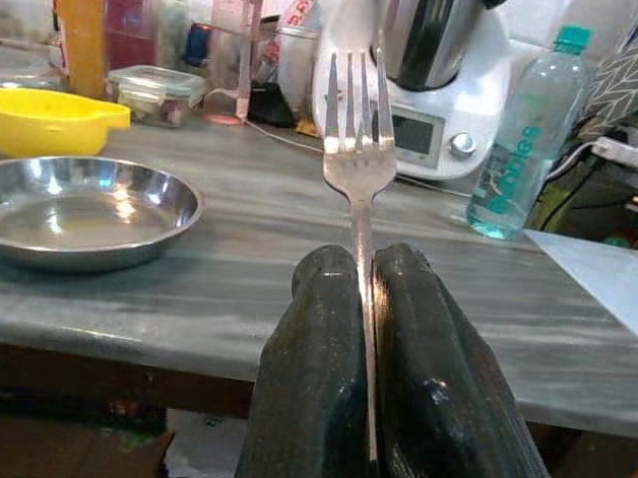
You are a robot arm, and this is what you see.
nearer of the point at [124, 269] and the point at [149, 152]: The point at [124, 269]
depth to the point at [338, 149]: 13 centimetres
the point at [498, 213] camera distance: 47 centimetres
line length the point at [124, 269] to the point at [292, 206]: 20 centimetres
the point at [429, 30] range from camera: 57 centimetres
estimated 3D distance, the point at [429, 30] to the point at [145, 446]: 98 centimetres
